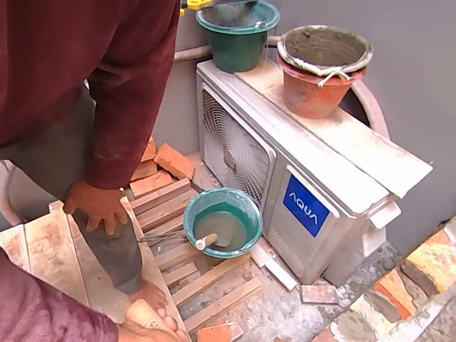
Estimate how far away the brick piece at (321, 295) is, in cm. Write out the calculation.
Endpoints: (301, 294), (337, 294)
True span ≈ 13.3 cm
Apparent span = 337 - 301 = 36 px
Focal length ≈ 280 px
Depth = focal length × true span / apparent span = 280 × 13.3 / 36 = 103.4 cm
